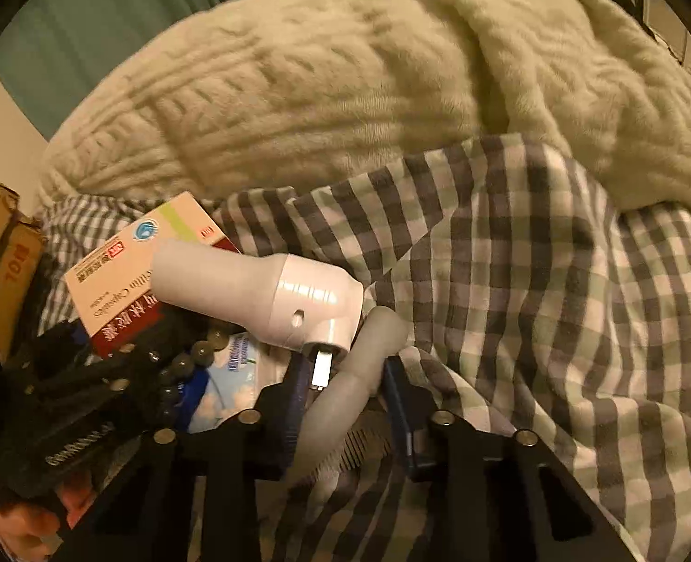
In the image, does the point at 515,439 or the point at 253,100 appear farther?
the point at 253,100

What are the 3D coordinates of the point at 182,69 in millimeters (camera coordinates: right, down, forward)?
(-104, -136, 122)

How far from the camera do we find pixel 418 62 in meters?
0.098

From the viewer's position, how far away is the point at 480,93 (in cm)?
9.6

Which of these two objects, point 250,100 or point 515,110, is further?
point 250,100

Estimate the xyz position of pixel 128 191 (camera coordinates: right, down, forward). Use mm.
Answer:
(-170, -72, 168)

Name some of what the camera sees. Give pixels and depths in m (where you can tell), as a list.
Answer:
- bed (555, 303): 0.082 m
- dryer (253, 294)
- blanket (346, 94): 0.113 m
- box (114, 275)

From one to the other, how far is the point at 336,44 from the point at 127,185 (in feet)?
0.597

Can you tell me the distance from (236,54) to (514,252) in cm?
17.7

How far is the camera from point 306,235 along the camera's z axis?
0.147m

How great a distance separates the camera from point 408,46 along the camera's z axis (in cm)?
9.6

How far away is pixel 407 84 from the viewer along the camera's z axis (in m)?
0.104

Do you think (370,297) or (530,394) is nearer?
(530,394)

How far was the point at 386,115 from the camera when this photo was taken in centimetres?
11.3

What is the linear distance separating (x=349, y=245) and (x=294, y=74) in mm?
94

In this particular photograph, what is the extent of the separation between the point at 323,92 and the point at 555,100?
0.111 m

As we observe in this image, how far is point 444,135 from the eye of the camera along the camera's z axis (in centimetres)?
11.0

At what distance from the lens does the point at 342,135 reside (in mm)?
123
